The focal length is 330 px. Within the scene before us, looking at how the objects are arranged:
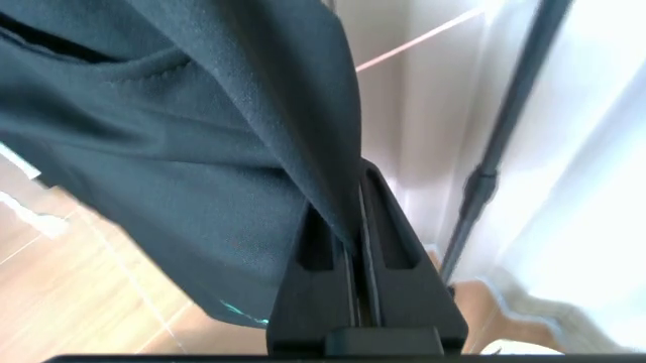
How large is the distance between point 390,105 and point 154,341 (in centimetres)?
114.8

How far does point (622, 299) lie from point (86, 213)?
2038 millimetres

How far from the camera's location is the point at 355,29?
74.5 cm

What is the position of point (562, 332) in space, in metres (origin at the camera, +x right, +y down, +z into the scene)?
(0.780, 0.478, 1.025)

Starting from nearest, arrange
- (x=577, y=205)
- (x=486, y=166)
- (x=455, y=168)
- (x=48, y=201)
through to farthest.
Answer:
(x=486, y=166)
(x=577, y=205)
(x=455, y=168)
(x=48, y=201)

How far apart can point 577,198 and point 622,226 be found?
0.294 feet

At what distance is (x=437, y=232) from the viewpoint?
3.954ft

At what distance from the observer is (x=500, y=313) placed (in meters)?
1.12

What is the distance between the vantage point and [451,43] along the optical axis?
2.137ft

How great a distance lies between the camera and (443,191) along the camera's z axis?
1.02 m

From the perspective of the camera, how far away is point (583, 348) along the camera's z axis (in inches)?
38.18

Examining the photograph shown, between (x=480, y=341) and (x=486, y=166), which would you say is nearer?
(x=486, y=166)

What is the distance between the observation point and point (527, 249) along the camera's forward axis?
0.92m

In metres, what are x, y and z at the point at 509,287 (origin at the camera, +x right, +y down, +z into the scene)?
(0.632, 0.349, 1.071)

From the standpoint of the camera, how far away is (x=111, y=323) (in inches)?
47.89

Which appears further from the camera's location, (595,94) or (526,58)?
(595,94)

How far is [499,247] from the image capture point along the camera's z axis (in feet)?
3.31

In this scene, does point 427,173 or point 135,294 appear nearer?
point 427,173

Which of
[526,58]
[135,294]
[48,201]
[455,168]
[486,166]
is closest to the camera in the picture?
[526,58]

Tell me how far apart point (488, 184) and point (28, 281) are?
5.783 feet

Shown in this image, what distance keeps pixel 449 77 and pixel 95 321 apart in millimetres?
1465

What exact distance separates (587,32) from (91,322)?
1654 mm

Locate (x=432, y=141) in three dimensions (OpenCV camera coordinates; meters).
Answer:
(0.301, -0.110, 0.864)
